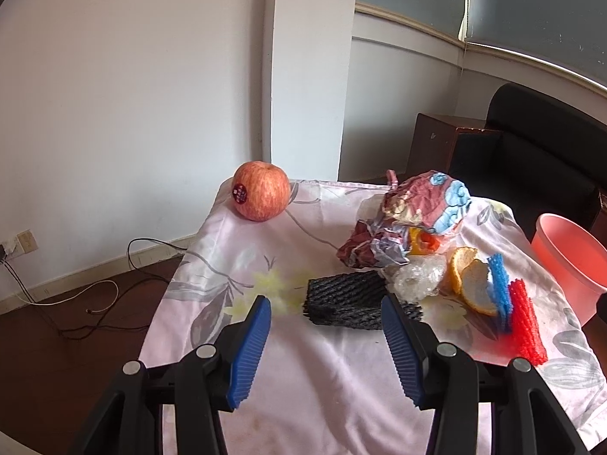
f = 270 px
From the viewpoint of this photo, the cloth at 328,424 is 6.2 inches away.
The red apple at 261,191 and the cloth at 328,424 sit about 10.5 inches from each other.
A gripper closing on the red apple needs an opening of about 3.1 inches.
